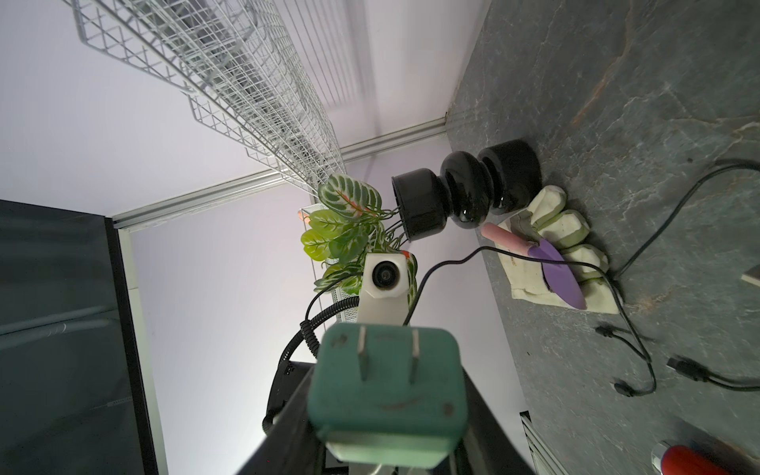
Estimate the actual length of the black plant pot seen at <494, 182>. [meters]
0.183 meters
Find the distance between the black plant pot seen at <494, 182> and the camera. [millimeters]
349 millimeters
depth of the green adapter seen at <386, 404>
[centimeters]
6.4 centimeters
